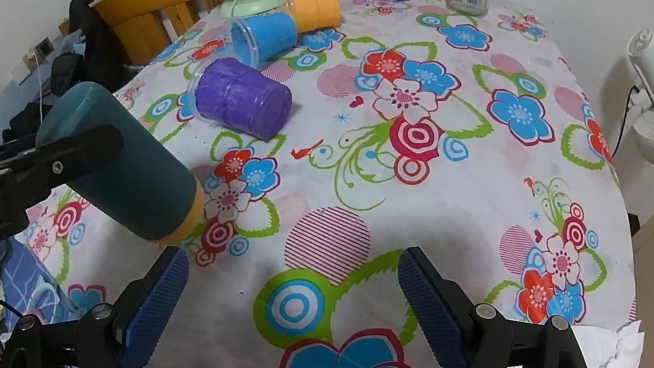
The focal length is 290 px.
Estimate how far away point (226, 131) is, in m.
0.300
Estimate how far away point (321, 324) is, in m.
0.164
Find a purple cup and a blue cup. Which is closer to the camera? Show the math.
Purple cup: at (235, 95), depth ≈ 24.0 cm
Blue cup: at (253, 39), depth ≈ 32.2 cm
Compare the depths: 24.0 < 32.2
Answer: purple cup
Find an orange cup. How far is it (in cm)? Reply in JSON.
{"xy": [312, 9], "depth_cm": 36.7}
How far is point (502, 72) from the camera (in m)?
0.274
